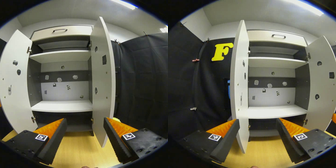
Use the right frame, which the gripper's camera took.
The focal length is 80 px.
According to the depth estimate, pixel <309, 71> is 43.0 centimetres from the camera.
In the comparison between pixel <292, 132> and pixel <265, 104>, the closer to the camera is pixel <292, 132>.
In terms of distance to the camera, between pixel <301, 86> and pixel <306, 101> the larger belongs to pixel <301, 86>.
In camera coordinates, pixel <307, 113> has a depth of 40.3 centimetres.
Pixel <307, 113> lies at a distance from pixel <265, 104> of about 40.5 centimetres.
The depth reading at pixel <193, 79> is 69.2 centimetres.
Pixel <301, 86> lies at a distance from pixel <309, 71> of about 18.2 centimetres.
